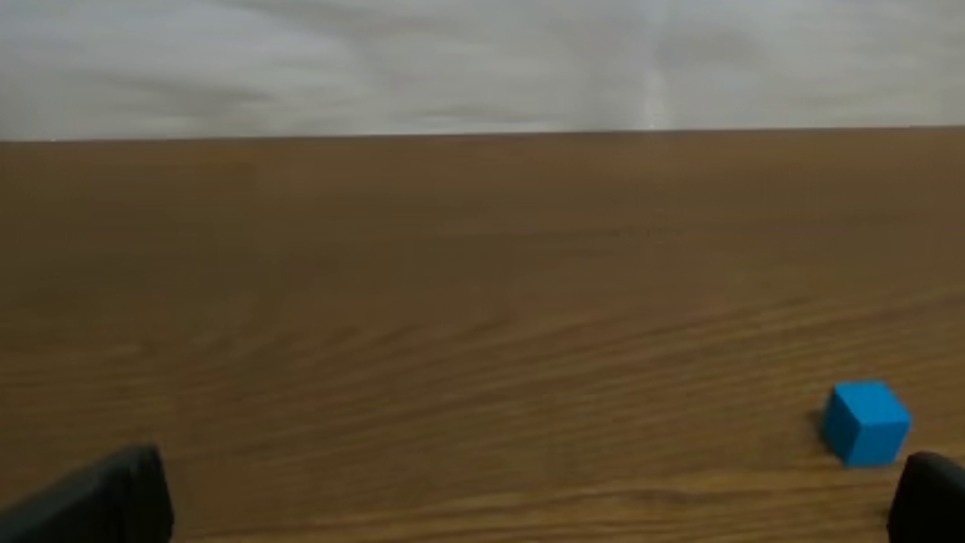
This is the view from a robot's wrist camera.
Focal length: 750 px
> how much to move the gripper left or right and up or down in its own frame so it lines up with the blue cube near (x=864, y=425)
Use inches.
Move the gripper 5.5 inches right and 6.1 inches down.
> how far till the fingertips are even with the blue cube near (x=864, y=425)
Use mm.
About 195 millimetres along the axis.
